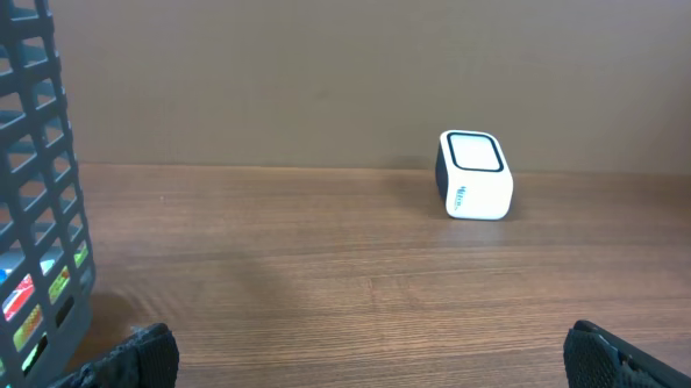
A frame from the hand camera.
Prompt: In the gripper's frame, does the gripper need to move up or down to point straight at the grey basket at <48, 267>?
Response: You'd move down.

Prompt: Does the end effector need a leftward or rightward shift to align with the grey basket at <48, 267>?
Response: Confirmed: left.

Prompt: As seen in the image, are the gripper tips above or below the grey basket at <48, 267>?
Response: In the image, the gripper tips are below the grey basket at <48, 267>.

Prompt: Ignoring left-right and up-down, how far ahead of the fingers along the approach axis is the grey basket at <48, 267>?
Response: It's 133 mm.

